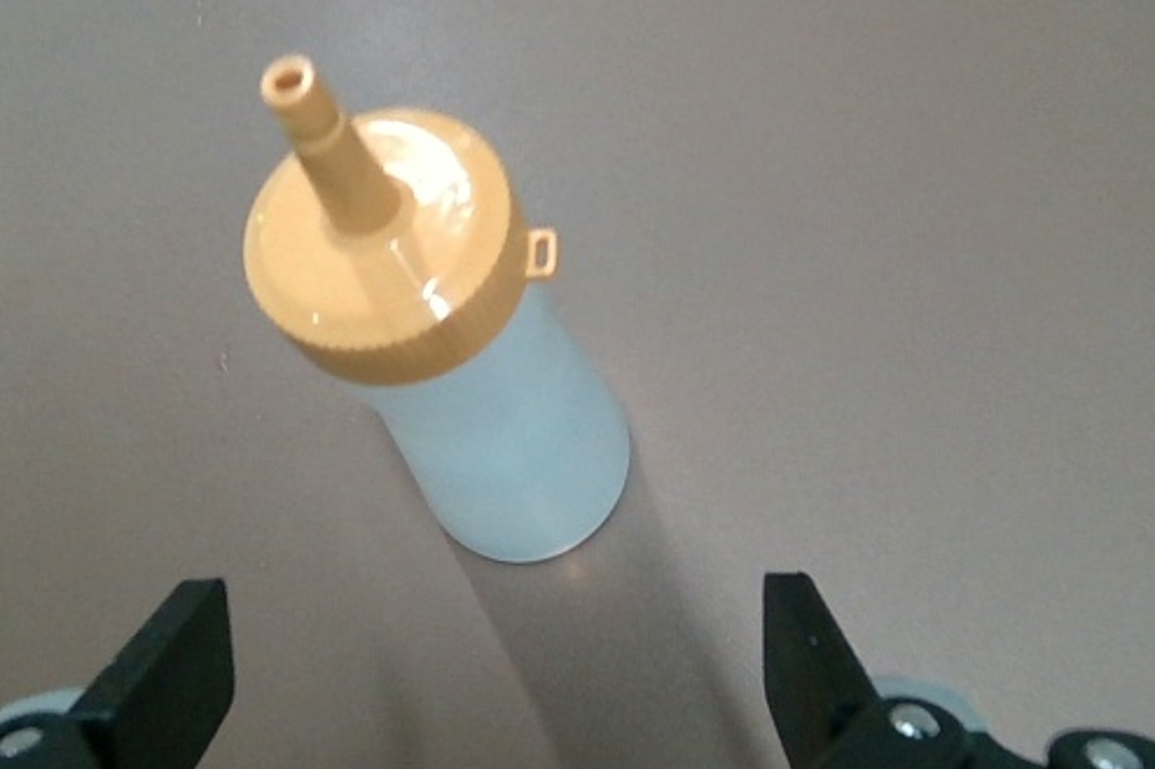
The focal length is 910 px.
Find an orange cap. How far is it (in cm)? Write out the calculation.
Position in the image: (391, 248)
Edge pixels: (261, 192), (521, 298)
Size in the image = sqrt((521 - 261)^2 + (298 - 192)^2) = 281 px
True size: about 5.5 cm
Depth = focal length * true size / size in the image = 910 * 5.5 / 281 = 17.8 cm
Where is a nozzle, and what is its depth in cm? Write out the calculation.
Position in the image: (358, 195)
Edge pixels: (301, 163), (353, 127)
Size in the image = sqrt((353 - 301)^2 + (163 - 127)^2) = 63 px
True size: about 1.0 cm
Depth = focal length * true size / size in the image = 910 * 1.0 / 63 = 14.4 cm
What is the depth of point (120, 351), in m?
0.352
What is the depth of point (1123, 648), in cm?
25.2
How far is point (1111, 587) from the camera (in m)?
0.259
